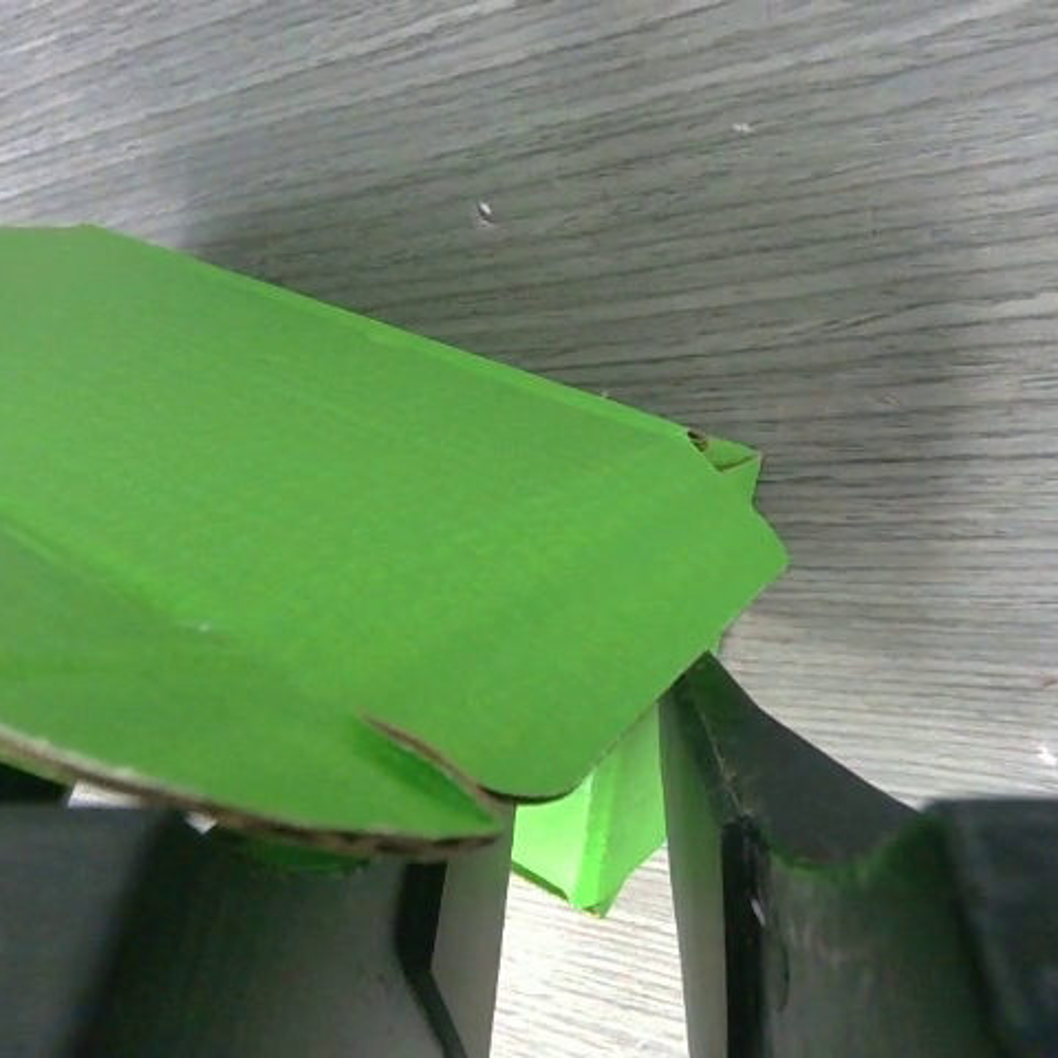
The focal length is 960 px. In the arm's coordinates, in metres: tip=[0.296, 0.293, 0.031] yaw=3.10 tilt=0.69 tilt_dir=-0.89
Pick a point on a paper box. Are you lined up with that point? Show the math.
Paper box: pixel (283, 571)
Where the gripper would land if it went straight down: (646, 604)
Offset right in the image ≈ 0.003 m
Offset up in the image ≈ 0.038 m
Image right, in the arm's axes = (cos(yaw), sin(yaw)) = (cos(3.10), sin(3.10)) = (-0.999, 0.042)
Image up, in the arm's axes = (-sin(yaw), cos(yaw)) = (-0.042, -0.999)
Move = offset right · image right + offset up · image up = 0.003 · (-0.999, 0.042) + 0.038 · (-0.042, -0.999) = (-0.005, -0.038) m
New position = tip + move = (0.296, 0.293) + (-0.005, -0.038) = (0.291, 0.255) m
Length of the move = √((-0.005)² + (-0.038)²) = 0.038 m
Lined up (within 0.02 m)? 0.038 ≥ 0.02, so no
